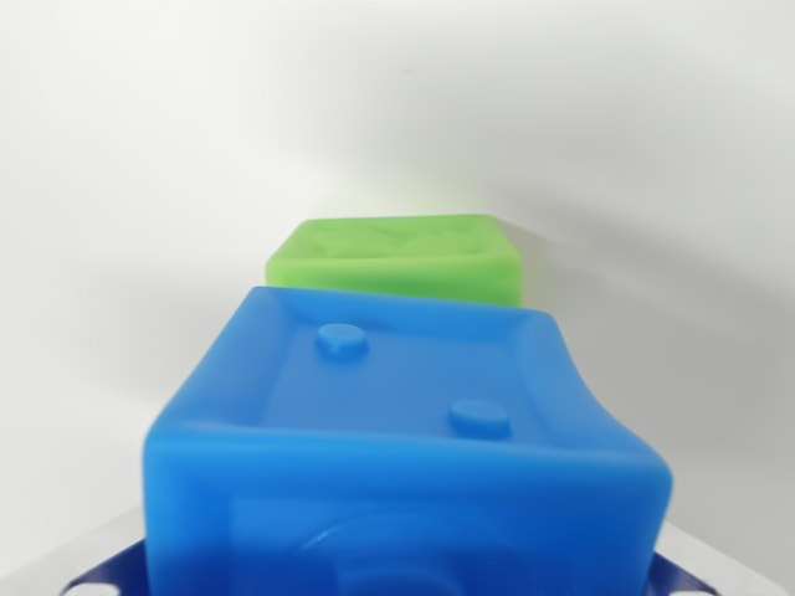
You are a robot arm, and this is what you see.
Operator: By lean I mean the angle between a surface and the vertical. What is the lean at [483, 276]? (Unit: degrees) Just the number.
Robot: 79
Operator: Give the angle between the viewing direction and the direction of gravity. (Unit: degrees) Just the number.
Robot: 16
